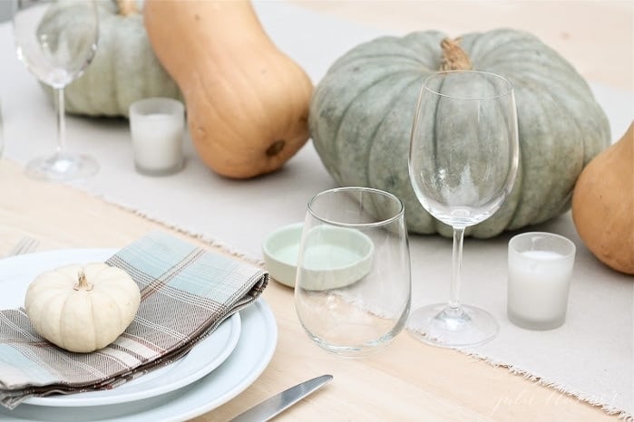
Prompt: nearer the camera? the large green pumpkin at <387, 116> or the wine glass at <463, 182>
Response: The wine glass.

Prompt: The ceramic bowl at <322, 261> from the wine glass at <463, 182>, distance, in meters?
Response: 0.13 meters.

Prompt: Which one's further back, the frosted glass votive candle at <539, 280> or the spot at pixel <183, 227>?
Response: The spot at pixel <183, 227>.

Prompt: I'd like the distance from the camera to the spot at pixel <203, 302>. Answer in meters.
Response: 1.21 meters.

